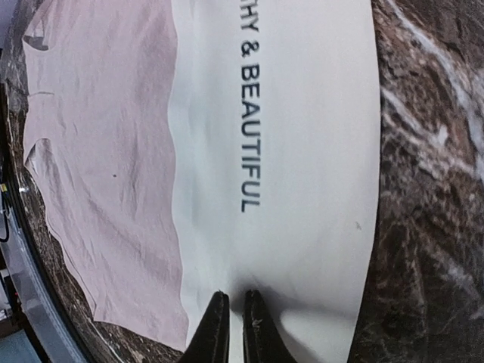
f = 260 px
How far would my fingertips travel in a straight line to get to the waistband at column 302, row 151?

Around 67 mm

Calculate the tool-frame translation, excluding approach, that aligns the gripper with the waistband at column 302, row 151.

20 mm to the right, then 63 mm up

